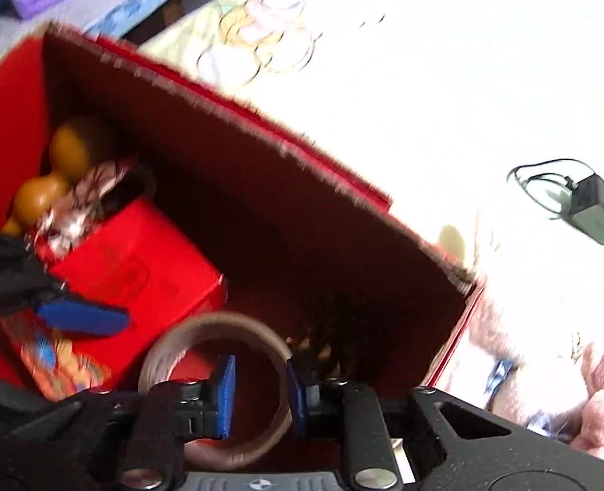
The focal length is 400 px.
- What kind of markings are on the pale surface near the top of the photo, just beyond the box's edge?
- Curved, looping outlines
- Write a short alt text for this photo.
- A robot gripper reaches into an open red cardboard box holding a ring-shaped roll and other small items.
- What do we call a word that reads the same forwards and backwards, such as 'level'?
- A word that reads the same in both directions is called a palindrome.
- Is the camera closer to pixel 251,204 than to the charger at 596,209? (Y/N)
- Y.
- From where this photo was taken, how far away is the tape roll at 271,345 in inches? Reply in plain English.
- Its depth is about 8 in.
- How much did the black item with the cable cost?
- Can't tell from the photo
